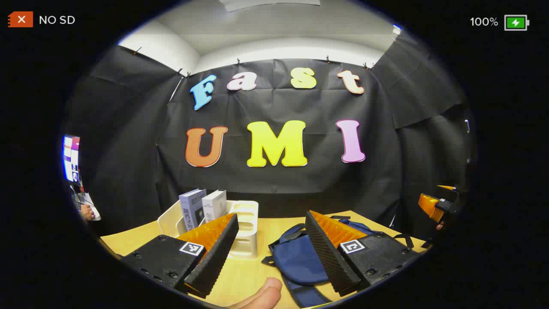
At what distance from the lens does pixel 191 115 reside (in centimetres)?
80.9

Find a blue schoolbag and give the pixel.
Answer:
(295,257)

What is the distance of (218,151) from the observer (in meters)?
0.788

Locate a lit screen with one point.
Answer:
(70, 158)

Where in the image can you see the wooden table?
[128, 240]

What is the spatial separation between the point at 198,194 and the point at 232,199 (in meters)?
0.368

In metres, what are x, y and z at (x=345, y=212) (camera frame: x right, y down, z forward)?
(0.403, 0.356, 0.639)

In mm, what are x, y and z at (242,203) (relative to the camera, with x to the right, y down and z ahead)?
(-124, 210, 506)

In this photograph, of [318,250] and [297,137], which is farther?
[297,137]

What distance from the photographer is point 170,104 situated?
0.803m

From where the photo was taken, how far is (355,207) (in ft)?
2.063

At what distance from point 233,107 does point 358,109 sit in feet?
2.697

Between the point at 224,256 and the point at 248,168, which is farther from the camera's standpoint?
the point at 248,168

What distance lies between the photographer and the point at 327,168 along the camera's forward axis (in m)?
0.714

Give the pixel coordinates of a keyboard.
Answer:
(82, 207)

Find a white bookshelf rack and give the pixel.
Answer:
[247, 227]

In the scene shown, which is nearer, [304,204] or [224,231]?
[224,231]

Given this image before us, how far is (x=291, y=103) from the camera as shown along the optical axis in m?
0.804

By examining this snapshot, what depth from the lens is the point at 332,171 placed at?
0.703m

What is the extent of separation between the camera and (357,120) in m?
0.719

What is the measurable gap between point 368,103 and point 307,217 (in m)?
0.957

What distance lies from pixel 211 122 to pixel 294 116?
1.747 ft
